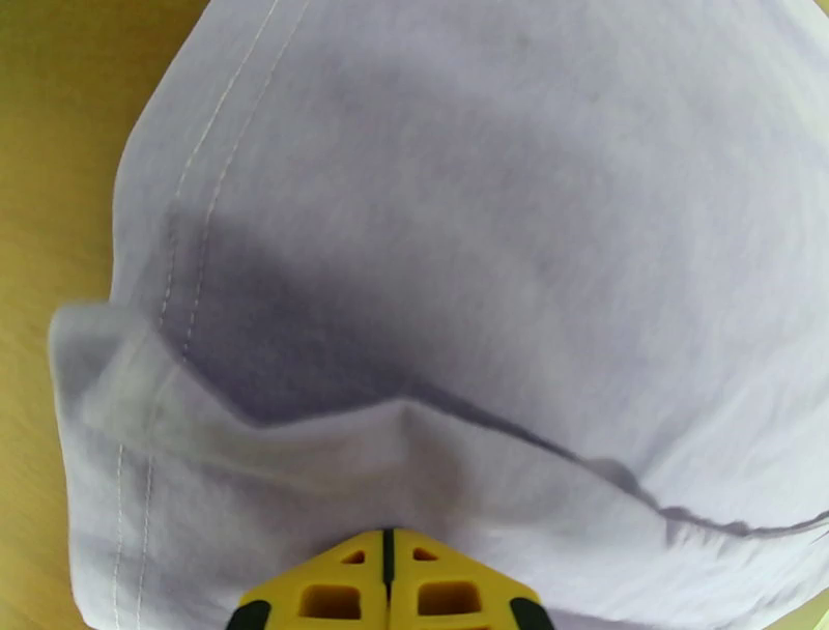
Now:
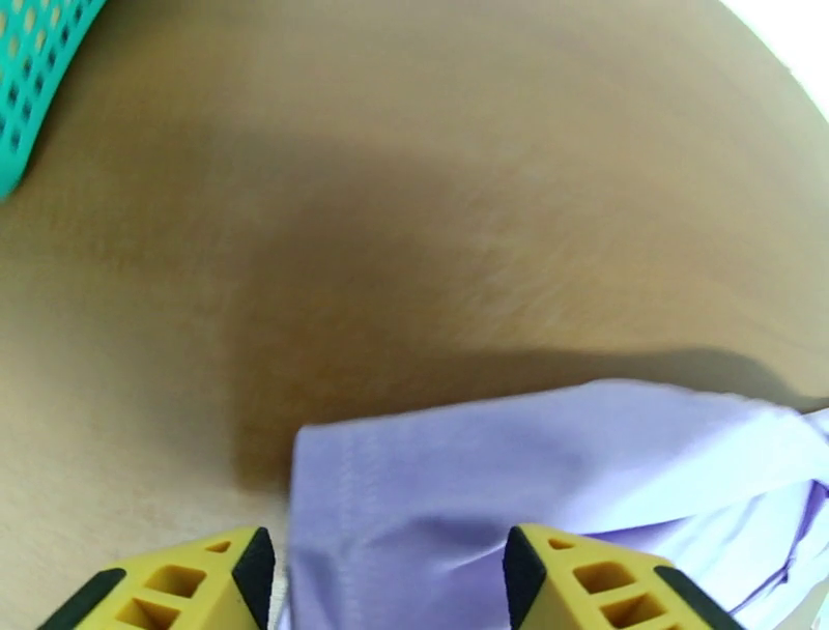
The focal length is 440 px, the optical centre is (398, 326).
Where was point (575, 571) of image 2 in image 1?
on the gripper
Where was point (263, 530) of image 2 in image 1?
on the gripper
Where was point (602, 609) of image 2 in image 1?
on the gripper
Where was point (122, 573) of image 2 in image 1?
on the gripper
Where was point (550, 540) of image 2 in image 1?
on the gripper
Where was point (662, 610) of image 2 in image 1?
on the gripper
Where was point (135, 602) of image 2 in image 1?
on the gripper
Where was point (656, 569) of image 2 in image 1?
on the gripper
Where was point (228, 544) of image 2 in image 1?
on the gripper
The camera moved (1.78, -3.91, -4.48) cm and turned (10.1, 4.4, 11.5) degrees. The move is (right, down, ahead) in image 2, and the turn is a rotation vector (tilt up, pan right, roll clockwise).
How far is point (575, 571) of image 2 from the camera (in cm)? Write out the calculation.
In image 1: it moves with the camera, so can't triangulate
Estimated depth: about 6.6 cm
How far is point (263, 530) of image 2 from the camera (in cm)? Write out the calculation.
In image 1: it moves with the camera, so can't triangulate
Estimated depth: about 8.5 cm
